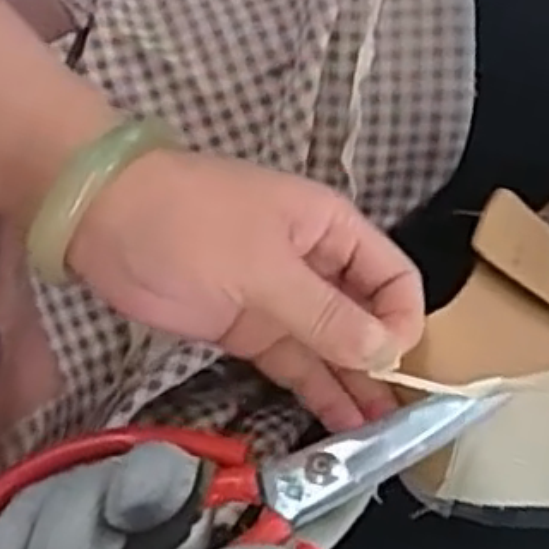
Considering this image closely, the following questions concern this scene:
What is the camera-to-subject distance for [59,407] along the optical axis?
0.409 metres

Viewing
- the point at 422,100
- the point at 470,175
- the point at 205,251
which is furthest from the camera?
the point at 470,175

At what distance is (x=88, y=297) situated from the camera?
43.5 cm

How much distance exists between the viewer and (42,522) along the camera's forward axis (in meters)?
0.312

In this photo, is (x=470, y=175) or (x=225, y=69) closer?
(x=225, y=69)

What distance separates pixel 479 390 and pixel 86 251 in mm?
141

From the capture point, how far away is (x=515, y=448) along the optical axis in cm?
35.1

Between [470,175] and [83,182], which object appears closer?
[83,182]

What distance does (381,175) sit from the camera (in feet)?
1.451

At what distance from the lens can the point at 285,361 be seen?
36.5 cm

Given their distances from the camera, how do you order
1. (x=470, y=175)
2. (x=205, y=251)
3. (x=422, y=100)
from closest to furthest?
(x=205, y=251) → (x=422, y=100) → (x=470, y=175)

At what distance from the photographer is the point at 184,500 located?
0.321m

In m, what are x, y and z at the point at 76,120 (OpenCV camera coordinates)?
(-0.065, -0.050, 0.331)

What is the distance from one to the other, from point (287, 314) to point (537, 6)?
220mm

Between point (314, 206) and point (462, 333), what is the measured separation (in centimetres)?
7.1

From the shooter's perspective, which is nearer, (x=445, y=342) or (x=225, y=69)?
(x=445, y=342)

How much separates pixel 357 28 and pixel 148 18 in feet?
0.313

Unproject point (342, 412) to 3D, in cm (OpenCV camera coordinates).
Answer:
(2.4, 4.9, 36.5)

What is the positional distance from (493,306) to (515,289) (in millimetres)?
14

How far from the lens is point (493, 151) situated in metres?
0.510

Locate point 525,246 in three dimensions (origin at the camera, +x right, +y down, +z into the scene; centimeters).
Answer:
(10.0, -1.1, 39.4)

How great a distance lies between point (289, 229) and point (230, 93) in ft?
0.384

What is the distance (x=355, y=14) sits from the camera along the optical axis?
0.426 metres
